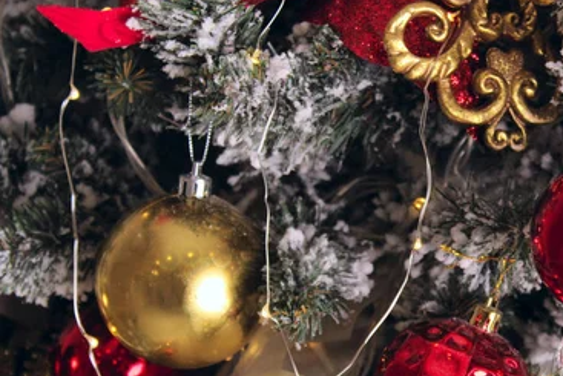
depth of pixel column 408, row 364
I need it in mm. 434 millimeters
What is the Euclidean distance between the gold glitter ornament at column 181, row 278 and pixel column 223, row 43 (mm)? 81 millimeters
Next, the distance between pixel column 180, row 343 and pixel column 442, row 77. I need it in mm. 129 millimeters
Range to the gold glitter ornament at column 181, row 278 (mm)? 449 millimeters
